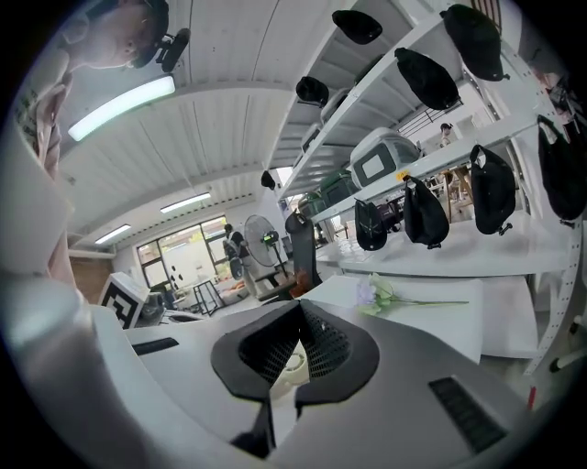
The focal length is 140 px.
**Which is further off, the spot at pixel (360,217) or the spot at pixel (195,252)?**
The spot at pixel (195,252)

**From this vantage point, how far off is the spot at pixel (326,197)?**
1.04 meters

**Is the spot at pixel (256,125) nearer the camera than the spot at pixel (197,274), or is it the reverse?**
The spot at pixel (256,125)

